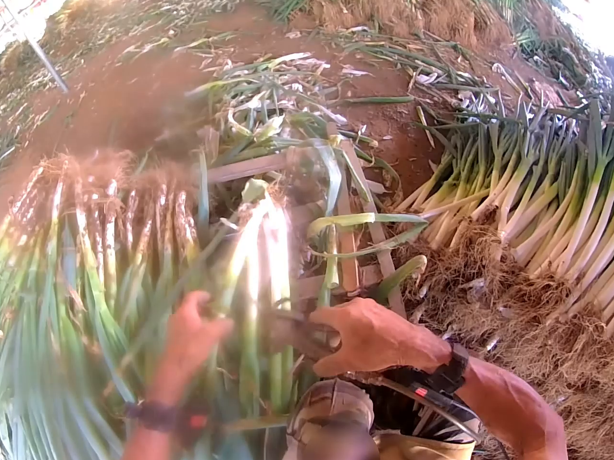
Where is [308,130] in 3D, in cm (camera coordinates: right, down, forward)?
(1.5, -35.3, 101.1)

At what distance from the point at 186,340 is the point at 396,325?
9.95 inches

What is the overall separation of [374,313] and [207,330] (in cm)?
21.4

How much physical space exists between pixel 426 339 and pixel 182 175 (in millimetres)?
648

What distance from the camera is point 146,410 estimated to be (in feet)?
0.86

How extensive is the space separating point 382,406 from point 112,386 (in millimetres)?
496

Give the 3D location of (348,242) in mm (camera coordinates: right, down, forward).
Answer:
(86, 24, 611)

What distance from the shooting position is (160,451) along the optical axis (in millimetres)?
240

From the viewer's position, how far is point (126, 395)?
364mm

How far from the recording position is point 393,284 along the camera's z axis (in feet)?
1.84

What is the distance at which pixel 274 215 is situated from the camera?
610 millimetres

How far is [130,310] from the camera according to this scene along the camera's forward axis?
0.48 meters

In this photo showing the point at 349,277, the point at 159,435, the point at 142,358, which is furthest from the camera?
the point at 349,277

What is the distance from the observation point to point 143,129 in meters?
1.16

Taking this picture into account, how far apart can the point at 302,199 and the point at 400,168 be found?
0.41 metres

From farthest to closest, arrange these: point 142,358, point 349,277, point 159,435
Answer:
point 349,277
point 142,358
point 159,435

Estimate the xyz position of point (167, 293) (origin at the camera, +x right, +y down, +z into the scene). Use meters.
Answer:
(-0.264, 0.121, 0.510)

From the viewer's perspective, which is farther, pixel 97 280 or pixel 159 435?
pixel 97 280

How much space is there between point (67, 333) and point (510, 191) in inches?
40.92

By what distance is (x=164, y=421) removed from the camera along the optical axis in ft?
0.86

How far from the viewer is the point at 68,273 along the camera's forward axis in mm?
417
